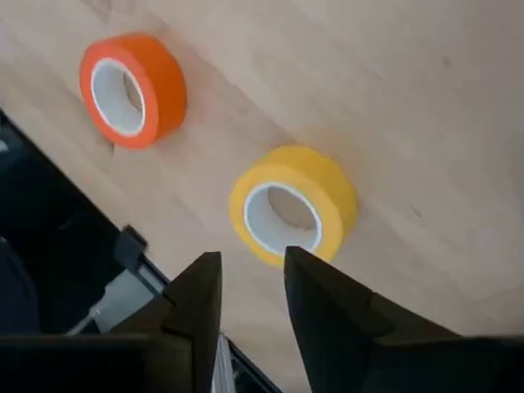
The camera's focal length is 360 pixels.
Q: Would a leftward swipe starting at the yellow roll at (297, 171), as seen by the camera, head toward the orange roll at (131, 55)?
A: yes
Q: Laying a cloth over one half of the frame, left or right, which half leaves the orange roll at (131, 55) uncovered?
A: right
